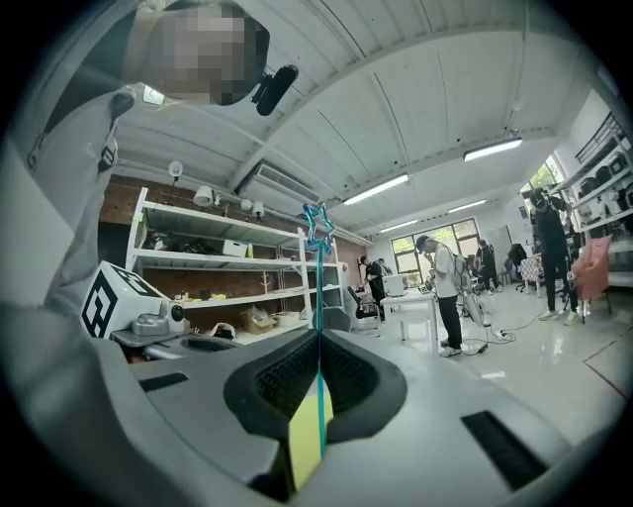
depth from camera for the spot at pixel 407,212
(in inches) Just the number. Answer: 160.2
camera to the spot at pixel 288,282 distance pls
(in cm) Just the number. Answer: 284.0
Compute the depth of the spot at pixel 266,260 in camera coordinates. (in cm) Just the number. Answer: 183.0
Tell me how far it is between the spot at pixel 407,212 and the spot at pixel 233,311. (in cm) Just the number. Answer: 494.8
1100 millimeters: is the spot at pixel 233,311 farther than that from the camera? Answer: Yes
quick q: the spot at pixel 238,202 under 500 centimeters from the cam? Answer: Yes
